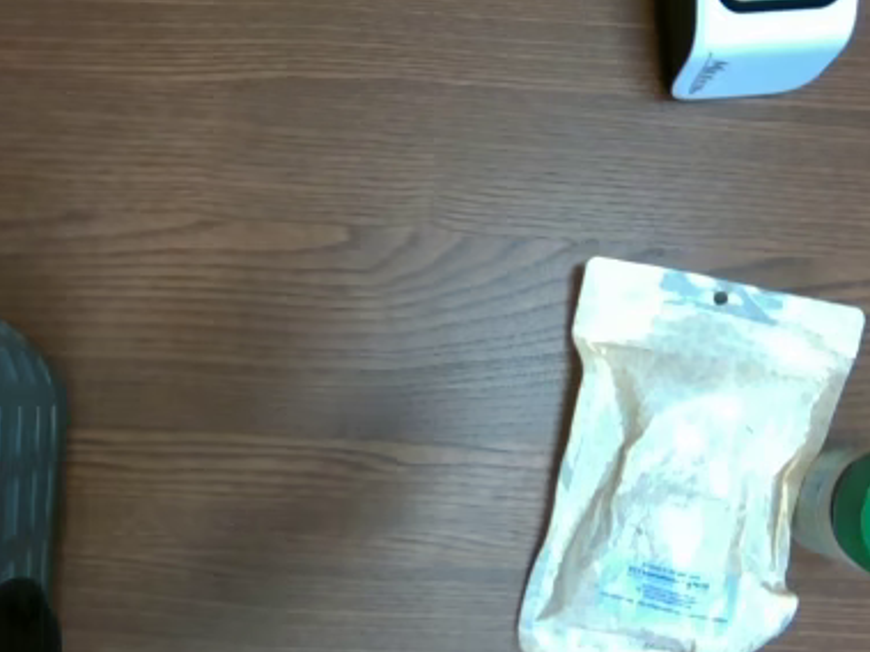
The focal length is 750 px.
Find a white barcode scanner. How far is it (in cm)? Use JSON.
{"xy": [758, 3], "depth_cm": 38.4}
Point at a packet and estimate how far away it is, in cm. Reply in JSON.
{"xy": [717, 359], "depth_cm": 41.9}
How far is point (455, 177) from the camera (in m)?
0.44
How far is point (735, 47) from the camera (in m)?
0.39
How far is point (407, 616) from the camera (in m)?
0.43
